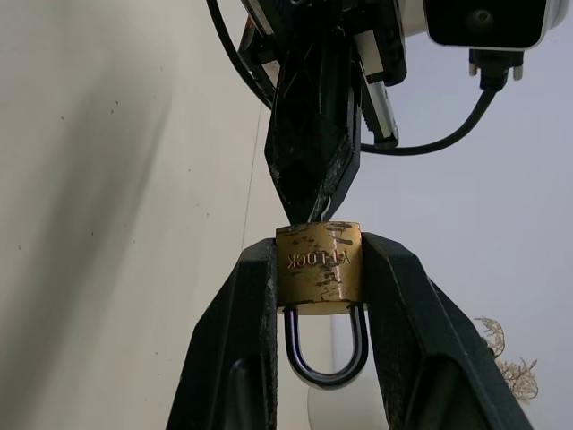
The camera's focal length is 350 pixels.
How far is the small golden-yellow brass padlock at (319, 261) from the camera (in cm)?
9.6
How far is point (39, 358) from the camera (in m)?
0.168
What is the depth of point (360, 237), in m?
0.095
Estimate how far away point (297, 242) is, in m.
0.096
